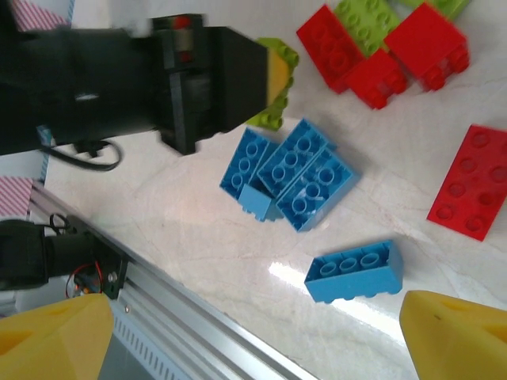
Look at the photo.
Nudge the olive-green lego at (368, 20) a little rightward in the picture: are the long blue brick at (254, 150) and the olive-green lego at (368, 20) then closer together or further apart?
further apart
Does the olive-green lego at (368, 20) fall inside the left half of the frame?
no
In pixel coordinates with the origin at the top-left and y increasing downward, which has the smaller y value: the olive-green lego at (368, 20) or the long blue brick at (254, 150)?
the olive-green lego
